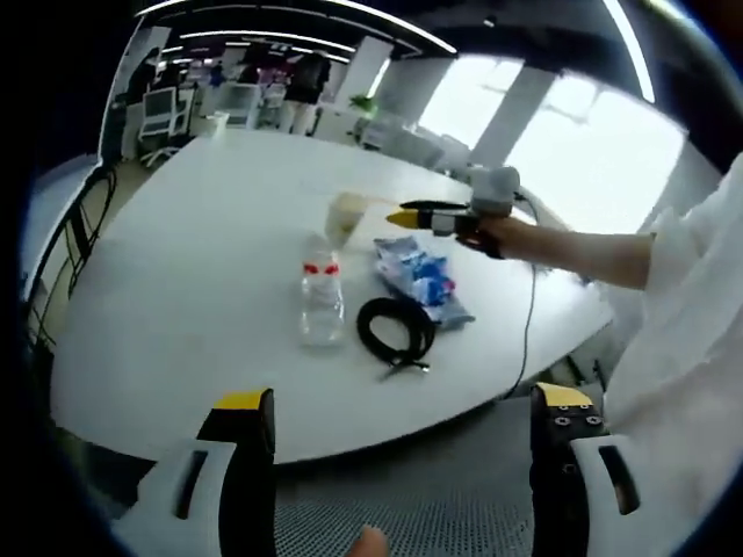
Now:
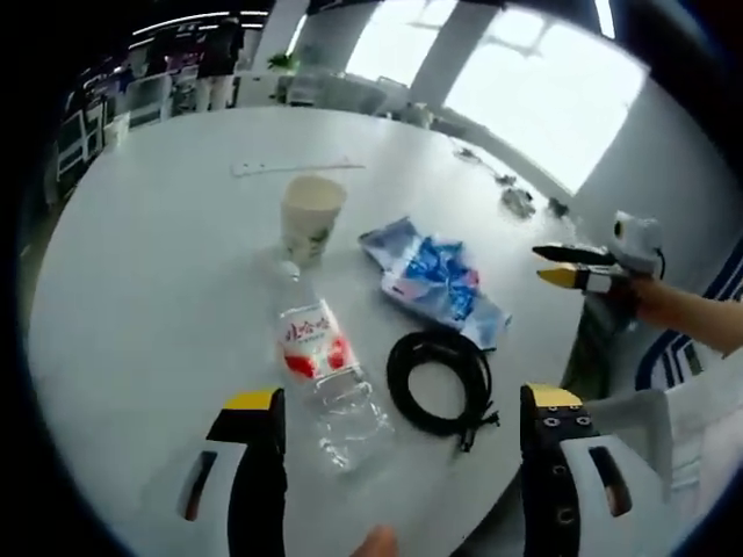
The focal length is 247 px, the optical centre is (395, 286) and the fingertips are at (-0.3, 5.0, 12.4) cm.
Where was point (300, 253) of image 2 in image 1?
[332, 236]
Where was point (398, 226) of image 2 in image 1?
[406, 242]
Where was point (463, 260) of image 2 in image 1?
[446, 271]
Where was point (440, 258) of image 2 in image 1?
[422, 260]
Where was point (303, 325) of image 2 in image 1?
[315, 265]
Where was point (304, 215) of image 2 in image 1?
[341, 213]
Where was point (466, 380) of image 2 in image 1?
[413, 335]
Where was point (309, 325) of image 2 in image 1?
[319, 266]
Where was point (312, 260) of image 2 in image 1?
[339, 243]
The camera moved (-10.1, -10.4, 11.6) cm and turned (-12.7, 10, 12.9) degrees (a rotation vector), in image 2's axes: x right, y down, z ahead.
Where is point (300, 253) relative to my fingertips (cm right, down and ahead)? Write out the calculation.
In image 1: (332, 236)
Lens distortion: small
Without the rotation = (332, 236) rotated by (12.7, -10, -12.9) degrees = (259, 193)
Parallax in y = 193 - 253 = -60 px
Pixels from centre = 193 - 286 = -93 px
Depth = (focal length * move down - pixels from centre * move ahead) / parallax = (247 * (-10.4) - (-93) * 11.6) / (-60) = (-2568.8 - (-1078.8)) / (-60) = -1490 / (-60) = 24.8 cm
Right of the camera: about -10.2 cm
Down from the camera: about -3.5 cm
Offset = (right, down, depth) - fingertips = (-10.2, -3.5, 24.8) - (-0.3, 5.0, 12.4) = (-9.9, -8.5, 12.4) cm
Is that point where the fingertips would close? no
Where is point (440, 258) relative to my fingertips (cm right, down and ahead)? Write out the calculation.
In image 1: (422, 260)
Lens distortion: small
Without the rotation = (422, 260) rotated by (12.7, -10, -12.9) degrees = (366, 202)
Parallax in x = 366 - 440 = -74 px
Pixels from centre = 366 - 395 = -29 px
Depth = (focal length * move right - pixels from centre * move ahead) / parallax = (247 * (-10.1) - (-29) * 11.6) / (-74) = (-2494.7 - (-336.4)) / (-74) = -2158.3 / (-74) = 29.2 cm
Right of the camera = (x - centre x) * depth / focal length = (440 - 395) * 29.2 / 247 = 5.3 cm
Down from the camera = (y - centre y) * depth / focal length = (258 - 286) * 29.2 / 247 = -3.3 cm
Offset = (right, down, depth) - fingertips = (5.3, -3.3, 29.2) - (-0.3, 5.0, 12.4) = (5.6, -8.3, 16.8) cm
Is that point where the fingertips would close? no
